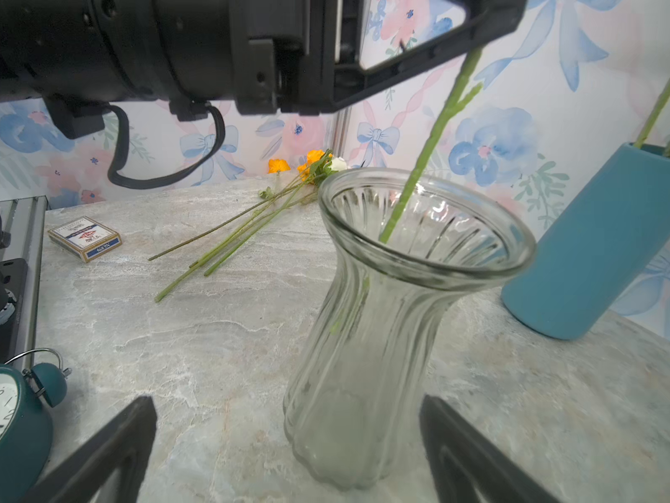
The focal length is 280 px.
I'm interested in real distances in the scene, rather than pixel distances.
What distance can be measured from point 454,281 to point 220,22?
0.122m

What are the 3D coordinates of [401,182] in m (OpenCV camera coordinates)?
(0.039, -0.040, 0.186)

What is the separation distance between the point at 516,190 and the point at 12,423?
72.6cm

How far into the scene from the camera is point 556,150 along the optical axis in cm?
53.4

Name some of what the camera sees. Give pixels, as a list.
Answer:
- glass vase [368, 340]

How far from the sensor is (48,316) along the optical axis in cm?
27.9

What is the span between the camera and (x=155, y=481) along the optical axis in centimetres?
20.0

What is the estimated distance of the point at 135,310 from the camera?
31.3 centimetres

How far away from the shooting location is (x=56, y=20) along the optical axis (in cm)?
8.9

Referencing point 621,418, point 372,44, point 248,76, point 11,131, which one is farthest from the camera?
point 372,44

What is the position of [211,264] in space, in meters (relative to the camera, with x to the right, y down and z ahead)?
(-0.190, 0.019, 0.404)

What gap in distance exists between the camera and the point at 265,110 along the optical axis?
0.090 m

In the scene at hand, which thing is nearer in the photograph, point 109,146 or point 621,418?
point 621,418

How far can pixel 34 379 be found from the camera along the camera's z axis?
0.196m

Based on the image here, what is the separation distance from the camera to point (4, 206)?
41.3 cm

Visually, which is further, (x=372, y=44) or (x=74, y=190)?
(x=372, y=44)

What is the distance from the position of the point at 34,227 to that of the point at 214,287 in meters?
0.338

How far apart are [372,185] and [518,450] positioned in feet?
0.917
